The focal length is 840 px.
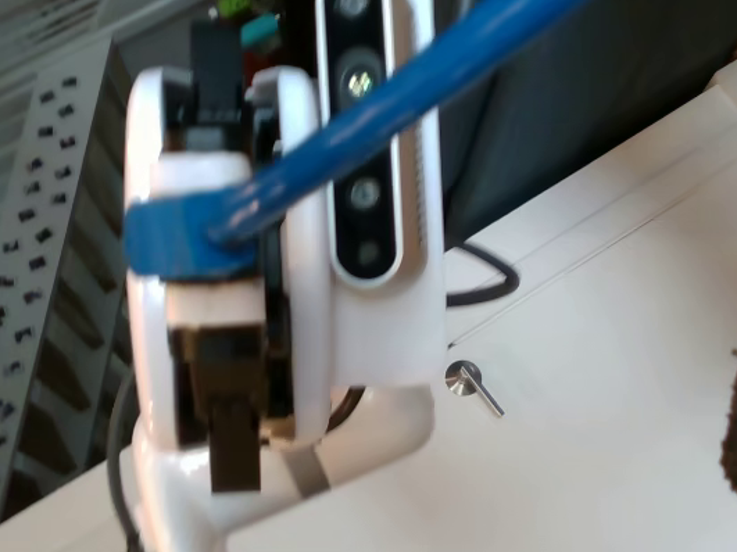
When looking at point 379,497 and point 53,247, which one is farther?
point 53,247

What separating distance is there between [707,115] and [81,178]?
1.94 metres

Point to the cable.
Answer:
(453, 65)

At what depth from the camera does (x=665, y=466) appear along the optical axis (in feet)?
5.35

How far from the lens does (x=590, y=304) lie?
1745 millimetres

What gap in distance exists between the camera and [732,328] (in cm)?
176.5

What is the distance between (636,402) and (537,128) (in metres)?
0.59

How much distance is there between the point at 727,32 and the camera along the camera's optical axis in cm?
180.5

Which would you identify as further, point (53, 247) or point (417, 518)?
point (53, 247)

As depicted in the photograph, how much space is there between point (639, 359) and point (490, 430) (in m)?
0.34

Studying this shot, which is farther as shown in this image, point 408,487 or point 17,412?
point 17,412

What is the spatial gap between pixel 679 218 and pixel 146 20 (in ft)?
6.75

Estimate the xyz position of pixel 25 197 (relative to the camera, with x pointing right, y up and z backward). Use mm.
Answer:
(-1127, 258, -2782)

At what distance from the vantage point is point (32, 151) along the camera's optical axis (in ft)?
9.32

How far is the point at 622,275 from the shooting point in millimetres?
1782

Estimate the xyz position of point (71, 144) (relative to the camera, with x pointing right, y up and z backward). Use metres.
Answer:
(-1.007, 0.445, -2.873)

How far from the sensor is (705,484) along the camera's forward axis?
162.2 cm

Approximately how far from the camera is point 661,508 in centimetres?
160.1
